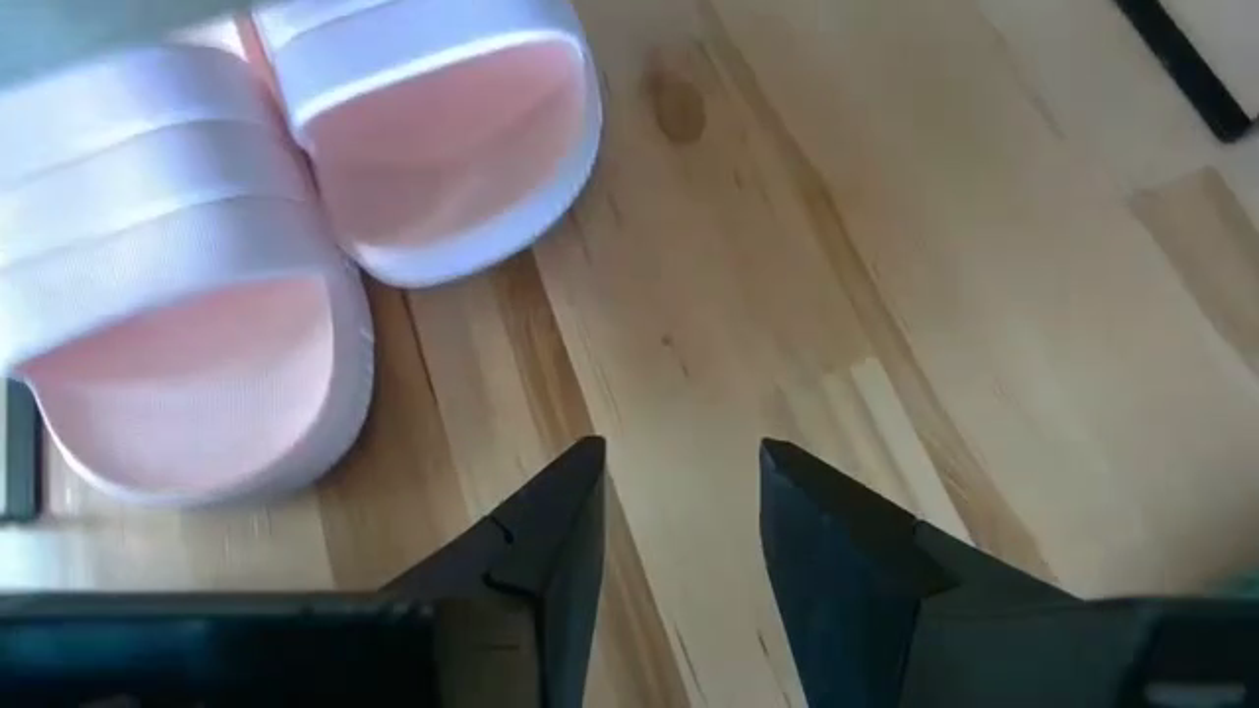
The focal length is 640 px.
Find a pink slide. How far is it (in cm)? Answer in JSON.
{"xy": [150, 282], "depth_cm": 15.7}
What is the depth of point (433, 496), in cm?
19.6
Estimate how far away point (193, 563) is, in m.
0.197
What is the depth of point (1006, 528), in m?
0.178
